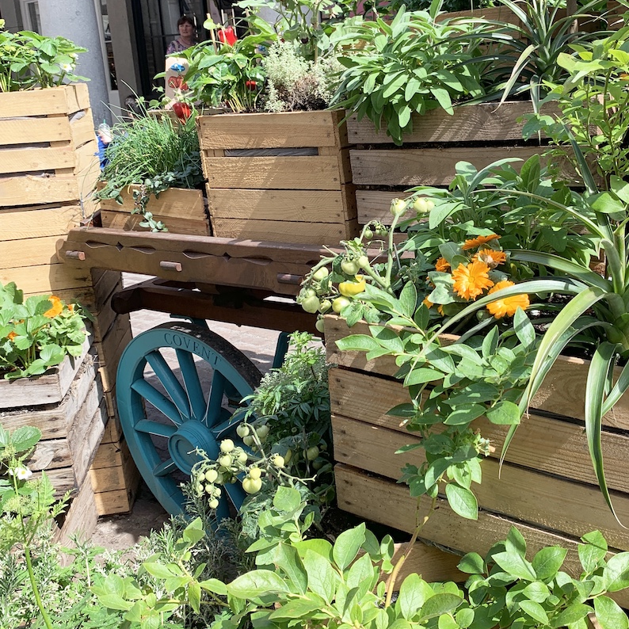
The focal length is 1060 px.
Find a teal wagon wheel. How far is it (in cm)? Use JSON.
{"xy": [181, 403], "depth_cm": 358.9}
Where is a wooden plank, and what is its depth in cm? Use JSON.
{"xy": [539, 445], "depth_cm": 198.0}
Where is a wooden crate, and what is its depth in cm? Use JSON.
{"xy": [553, 470], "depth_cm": 198.0}
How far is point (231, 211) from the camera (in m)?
2.925
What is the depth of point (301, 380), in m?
2.592
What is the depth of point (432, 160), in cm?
249.4
